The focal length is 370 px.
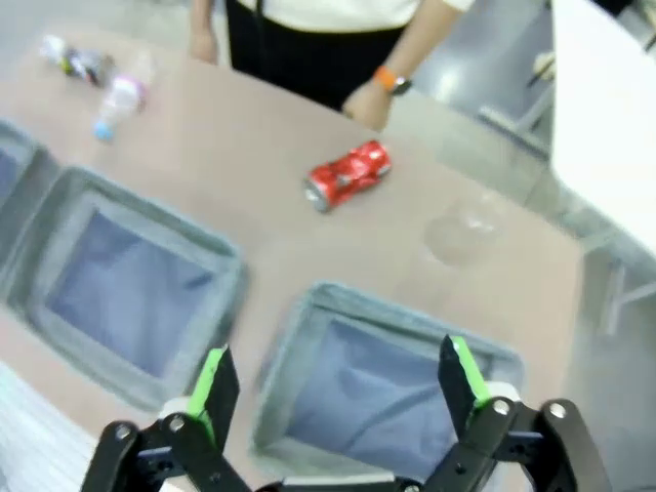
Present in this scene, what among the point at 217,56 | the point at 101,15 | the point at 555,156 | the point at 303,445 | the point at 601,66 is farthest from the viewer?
the point at 101,15

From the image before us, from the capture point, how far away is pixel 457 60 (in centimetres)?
183.5

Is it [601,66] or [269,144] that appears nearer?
[269,144]

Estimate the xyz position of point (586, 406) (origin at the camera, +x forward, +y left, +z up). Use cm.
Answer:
(143.0, -127.8, -74.4)

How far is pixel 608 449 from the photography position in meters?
1.373

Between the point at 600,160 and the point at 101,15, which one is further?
the point at 101,15

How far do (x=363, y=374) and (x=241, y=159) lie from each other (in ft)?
1.127

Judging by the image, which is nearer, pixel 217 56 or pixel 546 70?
pixel 217 56

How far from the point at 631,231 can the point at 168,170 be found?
2.910ft

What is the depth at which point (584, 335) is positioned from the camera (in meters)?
1.545

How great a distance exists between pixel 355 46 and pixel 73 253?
1.810 ft

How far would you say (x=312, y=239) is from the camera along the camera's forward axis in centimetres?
50.6

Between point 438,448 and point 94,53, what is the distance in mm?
829

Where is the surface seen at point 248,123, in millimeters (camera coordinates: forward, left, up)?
(552, 121, 204)

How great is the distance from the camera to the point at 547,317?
51.6cm

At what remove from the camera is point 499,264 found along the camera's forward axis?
534mm

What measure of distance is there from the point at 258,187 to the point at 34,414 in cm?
131.2

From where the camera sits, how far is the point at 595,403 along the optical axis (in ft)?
4.741

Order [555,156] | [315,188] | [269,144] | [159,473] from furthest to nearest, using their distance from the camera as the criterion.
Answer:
[555,156]
[269,144]
[315,188]
[159,473]

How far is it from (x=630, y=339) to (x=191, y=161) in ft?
7.566

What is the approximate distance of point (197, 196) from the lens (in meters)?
0.504

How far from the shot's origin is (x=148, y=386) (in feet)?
1.341

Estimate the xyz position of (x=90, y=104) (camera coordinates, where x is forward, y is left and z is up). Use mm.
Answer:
(529, 411, 263)
